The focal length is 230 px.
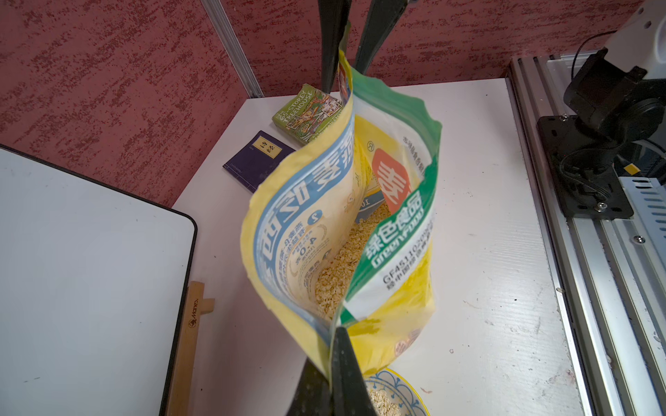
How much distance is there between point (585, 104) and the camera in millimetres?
290

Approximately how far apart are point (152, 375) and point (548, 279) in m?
0.501

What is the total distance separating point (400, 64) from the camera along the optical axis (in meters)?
0.625

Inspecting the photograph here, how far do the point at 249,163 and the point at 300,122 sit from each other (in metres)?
0.153

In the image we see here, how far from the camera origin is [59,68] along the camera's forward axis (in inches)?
14.63

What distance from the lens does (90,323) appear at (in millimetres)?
257

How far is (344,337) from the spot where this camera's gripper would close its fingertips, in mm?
12

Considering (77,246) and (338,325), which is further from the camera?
(77,246)

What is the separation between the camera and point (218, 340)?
0.351 metres

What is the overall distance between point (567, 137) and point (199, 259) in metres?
0.643

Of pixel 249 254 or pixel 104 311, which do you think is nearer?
pixel 249 254

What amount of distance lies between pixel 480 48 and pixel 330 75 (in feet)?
1.921

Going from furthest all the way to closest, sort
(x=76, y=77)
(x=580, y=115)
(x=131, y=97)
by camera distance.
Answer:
(x=131, y=97), (x=76, y=77), (x=580, y=115)

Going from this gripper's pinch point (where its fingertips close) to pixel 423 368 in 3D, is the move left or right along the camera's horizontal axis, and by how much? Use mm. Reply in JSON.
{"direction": "right", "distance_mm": 111}

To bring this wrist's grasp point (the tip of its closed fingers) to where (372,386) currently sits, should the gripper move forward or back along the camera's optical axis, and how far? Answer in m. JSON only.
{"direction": "forward", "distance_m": 0.154}

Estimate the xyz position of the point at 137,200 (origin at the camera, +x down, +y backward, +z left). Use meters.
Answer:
(-0.008, -0.363, 0.300)

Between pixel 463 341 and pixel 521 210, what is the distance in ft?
0.686

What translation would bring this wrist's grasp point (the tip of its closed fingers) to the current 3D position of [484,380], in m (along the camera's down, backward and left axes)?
(0.132, -0.165, -0.172)

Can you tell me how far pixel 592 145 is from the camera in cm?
32.3

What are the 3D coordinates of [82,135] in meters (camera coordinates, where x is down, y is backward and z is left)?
(-0.115, -0.403, 0.430)

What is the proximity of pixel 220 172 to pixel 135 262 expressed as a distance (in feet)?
0.966

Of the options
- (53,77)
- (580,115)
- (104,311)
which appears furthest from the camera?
(53,77)

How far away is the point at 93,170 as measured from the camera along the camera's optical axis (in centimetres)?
42.1

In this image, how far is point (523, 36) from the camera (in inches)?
20.33

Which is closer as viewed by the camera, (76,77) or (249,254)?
(249,254)

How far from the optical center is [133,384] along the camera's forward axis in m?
0.259

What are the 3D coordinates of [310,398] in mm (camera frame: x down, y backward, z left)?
(47, -61, 5)
